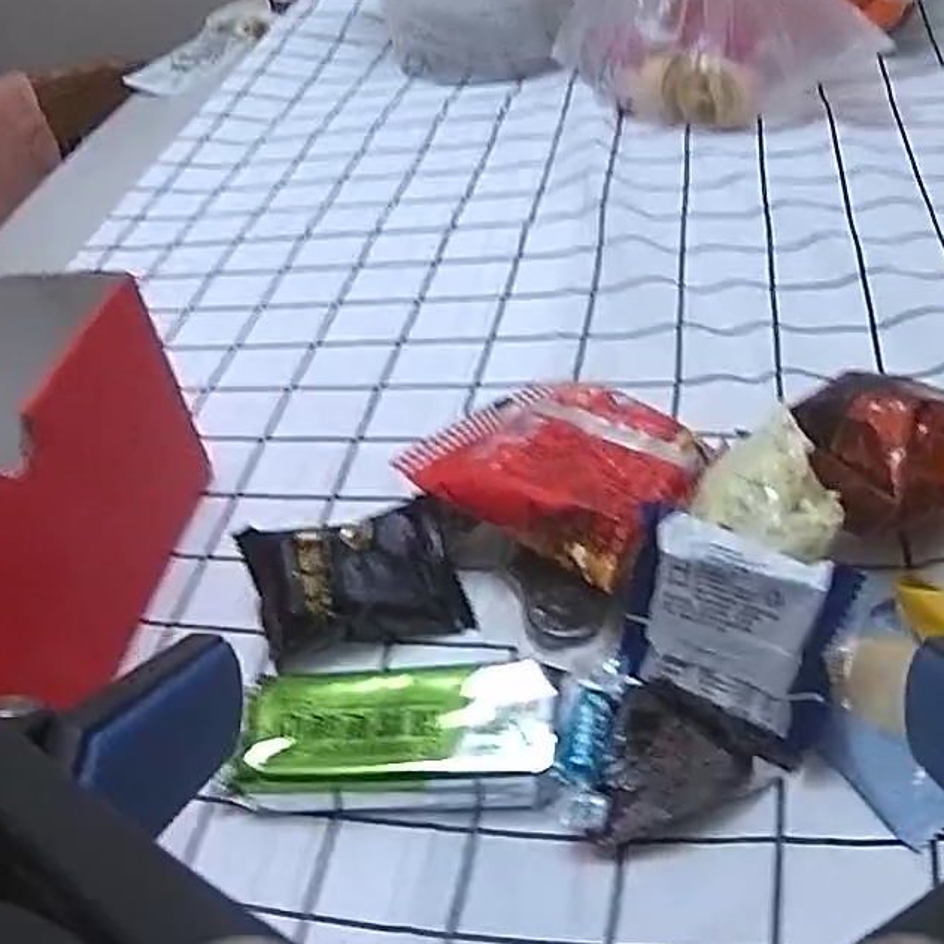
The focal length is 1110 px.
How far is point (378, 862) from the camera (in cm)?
32.1
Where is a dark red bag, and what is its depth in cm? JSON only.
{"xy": [917, 448], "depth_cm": 36.0}
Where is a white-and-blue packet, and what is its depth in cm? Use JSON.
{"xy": [731, 610], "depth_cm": 33.0}
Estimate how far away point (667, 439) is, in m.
0.413
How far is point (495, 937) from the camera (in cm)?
29.6
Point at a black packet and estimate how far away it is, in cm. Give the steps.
Position in the image: (355, 589)
Opposite edges: (259, 597), (453, 564)
Apparent size = √((453 - 259)² + (597 - 564)²) = 197 px
Actual size ≈ 7.3 cm
Depth = focal length · actual size / apparent size = 1110 · 7.3 / 197 = 41.1 cm
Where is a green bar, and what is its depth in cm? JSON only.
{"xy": [392, 731], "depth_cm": 33.7}
